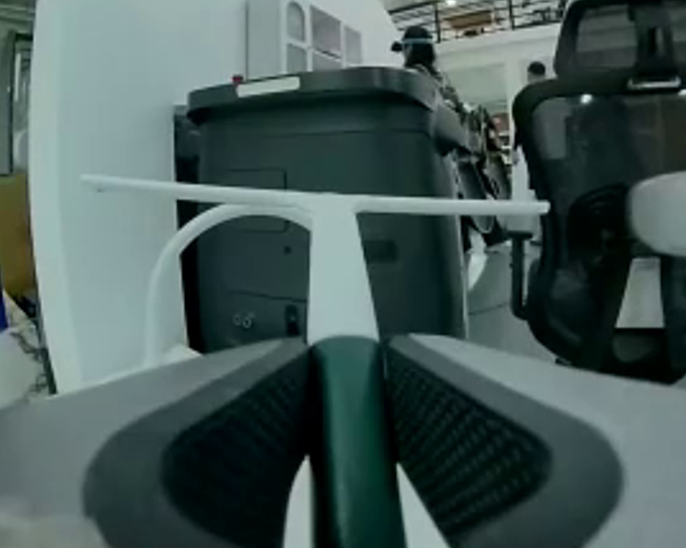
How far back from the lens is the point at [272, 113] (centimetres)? 66.6
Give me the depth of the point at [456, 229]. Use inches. 31.1
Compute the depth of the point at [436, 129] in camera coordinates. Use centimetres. 67.3
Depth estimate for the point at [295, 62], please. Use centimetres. 188.1
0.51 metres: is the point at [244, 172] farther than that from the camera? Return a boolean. True
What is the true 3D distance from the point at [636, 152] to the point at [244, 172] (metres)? 0.765
